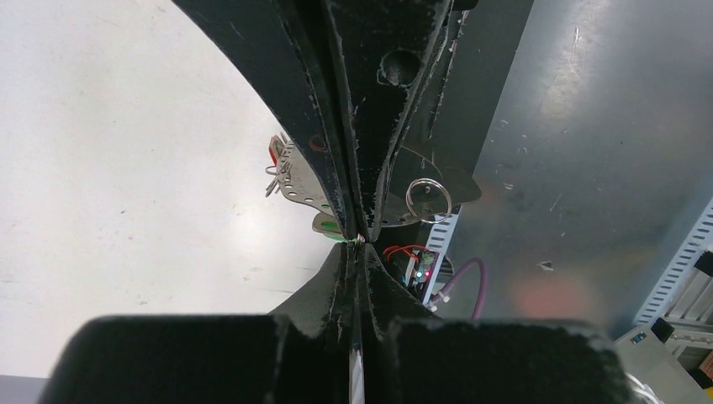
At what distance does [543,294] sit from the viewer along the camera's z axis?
1.725 feet

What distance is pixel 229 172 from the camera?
16.37 inches

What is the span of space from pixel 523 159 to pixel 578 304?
0.26 m

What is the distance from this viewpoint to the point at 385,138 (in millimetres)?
87

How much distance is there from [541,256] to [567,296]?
0.09 metres

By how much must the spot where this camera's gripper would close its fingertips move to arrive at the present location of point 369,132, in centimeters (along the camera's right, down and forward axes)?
(0.3, -3.6, -6.3)

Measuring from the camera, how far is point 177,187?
419 mm

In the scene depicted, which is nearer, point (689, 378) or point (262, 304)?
point (262, 304)

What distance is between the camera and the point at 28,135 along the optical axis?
15.07 inches

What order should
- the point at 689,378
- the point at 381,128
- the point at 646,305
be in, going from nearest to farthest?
the point at 381,128, the point at 646,305, the point at 689,378

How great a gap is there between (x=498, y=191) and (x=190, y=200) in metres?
0.37

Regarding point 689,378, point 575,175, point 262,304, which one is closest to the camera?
point 575,175

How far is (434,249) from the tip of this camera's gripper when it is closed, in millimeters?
348

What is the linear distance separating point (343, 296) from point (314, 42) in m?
0.06

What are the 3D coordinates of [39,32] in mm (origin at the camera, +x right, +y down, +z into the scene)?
(-308, -165, 344)

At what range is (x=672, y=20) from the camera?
0.38m

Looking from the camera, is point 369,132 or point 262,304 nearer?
point 369,132

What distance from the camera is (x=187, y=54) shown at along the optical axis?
361mm

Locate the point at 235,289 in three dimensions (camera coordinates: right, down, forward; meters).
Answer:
(-0.169, 0.112, 0.484)

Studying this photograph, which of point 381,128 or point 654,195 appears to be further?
point 654,195

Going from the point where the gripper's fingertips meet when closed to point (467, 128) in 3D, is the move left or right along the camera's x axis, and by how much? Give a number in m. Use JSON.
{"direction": "right", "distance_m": 0.123}

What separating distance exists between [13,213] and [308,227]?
34.0cm

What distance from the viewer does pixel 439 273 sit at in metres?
0.50

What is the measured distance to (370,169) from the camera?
10.0 centimetres

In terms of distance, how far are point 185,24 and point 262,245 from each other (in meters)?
0.25

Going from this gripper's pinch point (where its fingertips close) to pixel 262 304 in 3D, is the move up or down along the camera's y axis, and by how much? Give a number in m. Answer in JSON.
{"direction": "down", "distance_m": 0.116}

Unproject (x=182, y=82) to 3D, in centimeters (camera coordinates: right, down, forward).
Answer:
(-18.5, -12.6, 37.2)
